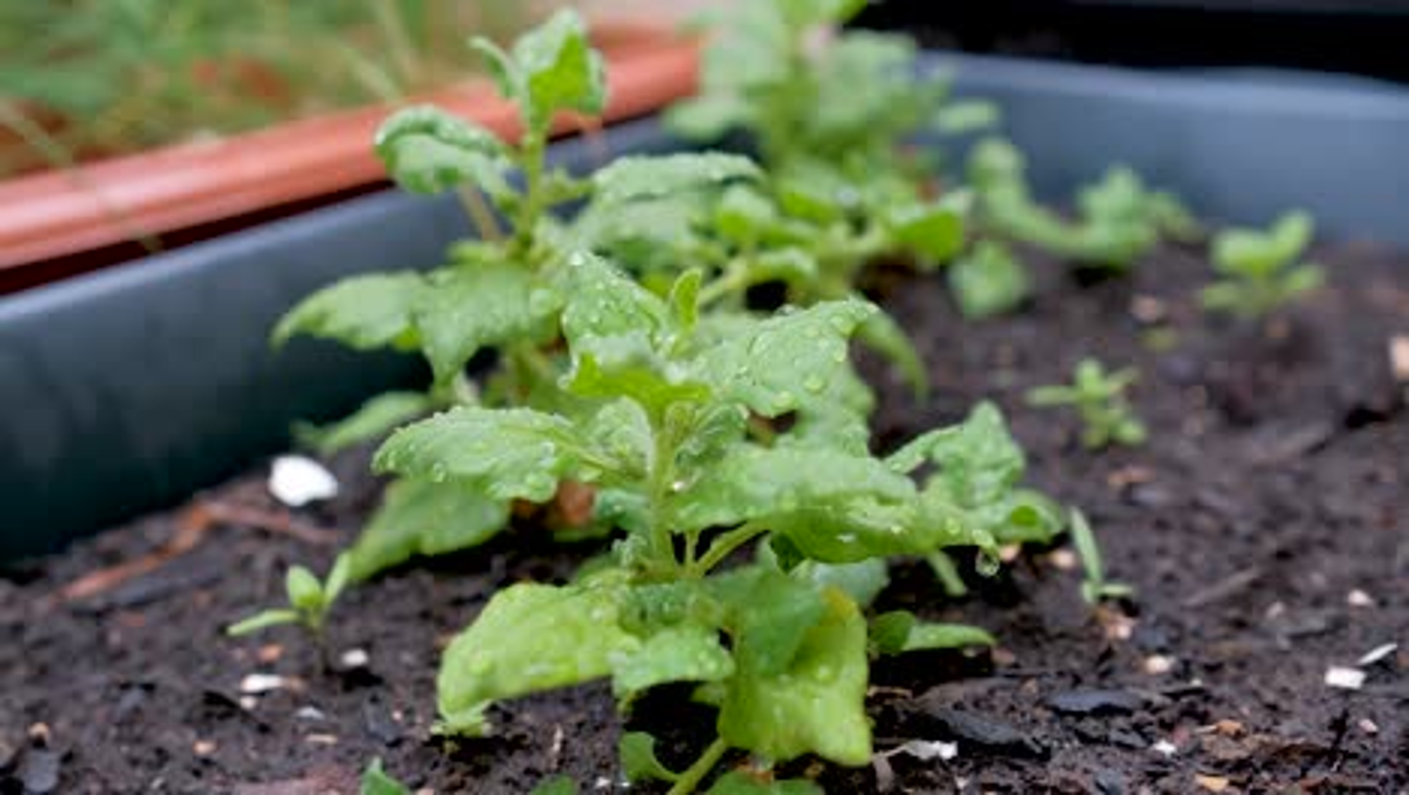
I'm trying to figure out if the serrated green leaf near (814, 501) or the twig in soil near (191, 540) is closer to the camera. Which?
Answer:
serrated green leaf
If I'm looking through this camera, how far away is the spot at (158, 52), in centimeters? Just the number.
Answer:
53.9
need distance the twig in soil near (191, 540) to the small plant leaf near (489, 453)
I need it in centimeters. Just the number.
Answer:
15.3
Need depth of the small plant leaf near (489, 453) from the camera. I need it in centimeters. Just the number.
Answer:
34.1
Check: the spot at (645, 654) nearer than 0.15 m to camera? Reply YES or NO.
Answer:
NO.
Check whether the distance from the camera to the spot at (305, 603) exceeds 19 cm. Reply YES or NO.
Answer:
YES.
